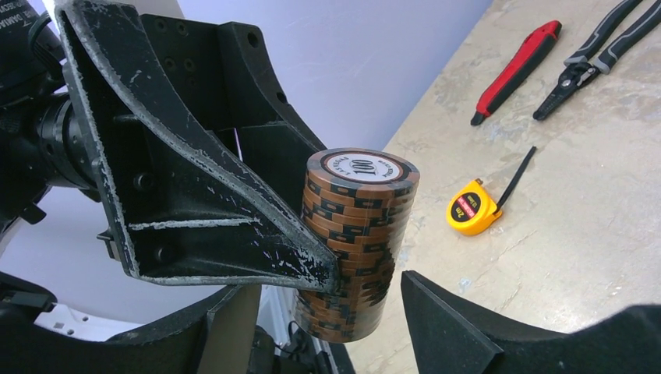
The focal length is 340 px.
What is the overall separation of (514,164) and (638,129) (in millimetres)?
116

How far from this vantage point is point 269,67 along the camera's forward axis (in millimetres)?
170

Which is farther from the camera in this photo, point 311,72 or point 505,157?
point 311,72

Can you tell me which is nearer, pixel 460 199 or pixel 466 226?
pixel 466 226

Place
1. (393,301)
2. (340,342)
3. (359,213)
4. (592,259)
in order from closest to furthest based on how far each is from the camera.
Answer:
(359,213) < (340,342) < (592,259) < (393,301)

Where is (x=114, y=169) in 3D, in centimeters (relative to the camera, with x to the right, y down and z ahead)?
(-7.9, -0.8, 11.9)

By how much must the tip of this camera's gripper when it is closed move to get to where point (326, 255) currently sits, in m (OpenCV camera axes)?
(-0.001, -0.015, -0.036)

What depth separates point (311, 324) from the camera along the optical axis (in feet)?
0.432

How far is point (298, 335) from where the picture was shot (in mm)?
546

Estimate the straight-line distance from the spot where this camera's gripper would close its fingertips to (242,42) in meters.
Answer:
0.115

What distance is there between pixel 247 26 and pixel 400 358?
0.375 meters

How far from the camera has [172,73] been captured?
14.5cm

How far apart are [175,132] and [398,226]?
0.265ft

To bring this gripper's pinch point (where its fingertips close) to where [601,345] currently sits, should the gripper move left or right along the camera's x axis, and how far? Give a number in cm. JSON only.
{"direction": "right", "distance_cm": 3.6}

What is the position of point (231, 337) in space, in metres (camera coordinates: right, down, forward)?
(-0.031, 0.044, 0.100)

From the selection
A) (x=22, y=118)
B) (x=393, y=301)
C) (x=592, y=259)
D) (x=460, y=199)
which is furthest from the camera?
(x=393, y=301)

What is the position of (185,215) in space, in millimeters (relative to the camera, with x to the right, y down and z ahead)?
(-57, 9, 127)

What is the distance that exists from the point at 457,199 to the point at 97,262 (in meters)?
0.629

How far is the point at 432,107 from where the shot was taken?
60.0 cm

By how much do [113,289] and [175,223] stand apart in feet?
2.142

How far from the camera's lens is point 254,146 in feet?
0.549

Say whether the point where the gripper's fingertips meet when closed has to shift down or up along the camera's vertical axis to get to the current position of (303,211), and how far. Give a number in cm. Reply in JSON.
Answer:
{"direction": "up", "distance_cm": 2.9}

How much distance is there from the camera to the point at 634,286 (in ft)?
0.839

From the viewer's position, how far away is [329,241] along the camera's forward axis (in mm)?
114

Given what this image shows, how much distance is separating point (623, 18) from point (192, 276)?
20.11 inches

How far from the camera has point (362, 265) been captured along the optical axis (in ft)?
0.379

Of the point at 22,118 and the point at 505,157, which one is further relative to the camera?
the point at 505,157
